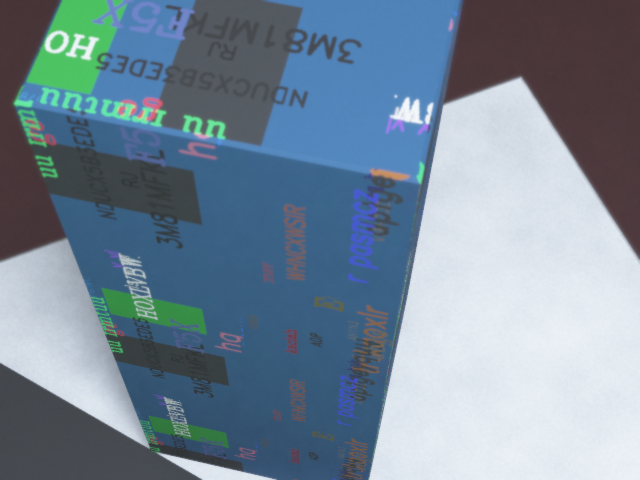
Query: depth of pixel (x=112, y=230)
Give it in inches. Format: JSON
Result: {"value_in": 9.0}
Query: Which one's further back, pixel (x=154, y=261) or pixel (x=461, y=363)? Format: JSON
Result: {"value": "pixel (x=461, y=363)"}
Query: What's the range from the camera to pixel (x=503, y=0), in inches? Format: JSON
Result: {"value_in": 58.5}
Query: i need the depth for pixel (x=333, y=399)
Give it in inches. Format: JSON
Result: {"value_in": 11.2}
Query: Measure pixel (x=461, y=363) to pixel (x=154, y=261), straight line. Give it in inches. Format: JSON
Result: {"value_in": 6.9}
